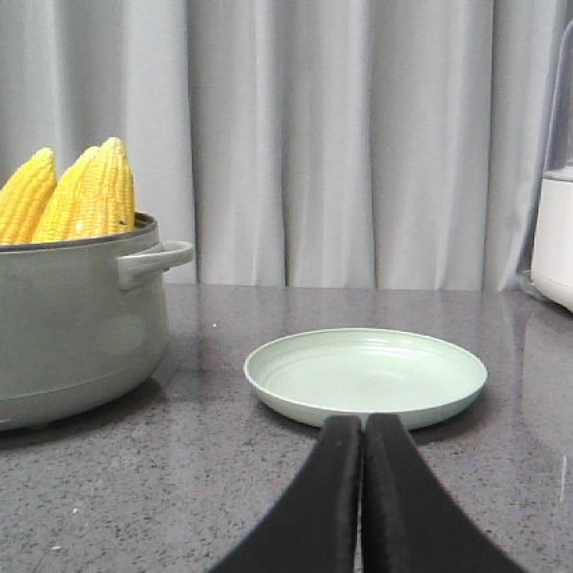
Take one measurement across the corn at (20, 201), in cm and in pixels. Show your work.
True size: about 4.0 cm
Opposite edges: (1, 190), (41, 214)
Size in the image = sqrt((41 - 1)^2 + (214 - 190)^2) = 47 px
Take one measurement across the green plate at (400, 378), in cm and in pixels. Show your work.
True size: about 19.2 cm
Opposite edges: (244, 374), (485, 381)
Size in the image = sqrt((485 - 244)^2 + (381 - 374)^2) = 241 px
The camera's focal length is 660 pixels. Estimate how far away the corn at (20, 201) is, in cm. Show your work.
Depth = focal length * true size / size in the image = 660 * 4.0 / 47 = 56.2 cm
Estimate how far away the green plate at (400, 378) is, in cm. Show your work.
Depth = focal length * true size / size in the image = 660 * 19.2 / 241 = 52.6 cm
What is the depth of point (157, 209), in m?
0.910
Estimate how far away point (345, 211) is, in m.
0.921
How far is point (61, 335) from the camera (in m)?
0.445
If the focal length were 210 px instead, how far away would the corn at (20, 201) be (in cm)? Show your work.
Depth = focal length * true size / size in the image = 210 * 4.0 / 47 = 17.9 cm
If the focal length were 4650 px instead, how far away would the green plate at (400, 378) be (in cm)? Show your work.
Depth = focal length * true size / size in the image = 4650 * 19.2 / 241 = 370.5 cm
